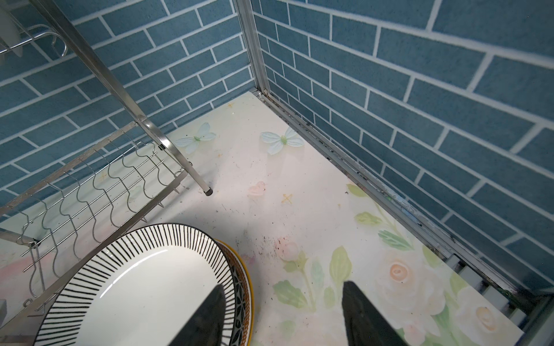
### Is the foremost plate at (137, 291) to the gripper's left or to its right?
left

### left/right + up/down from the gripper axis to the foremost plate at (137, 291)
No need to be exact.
left by 8in, then down by 7in

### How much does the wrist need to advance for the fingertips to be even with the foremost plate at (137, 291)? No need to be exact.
5in

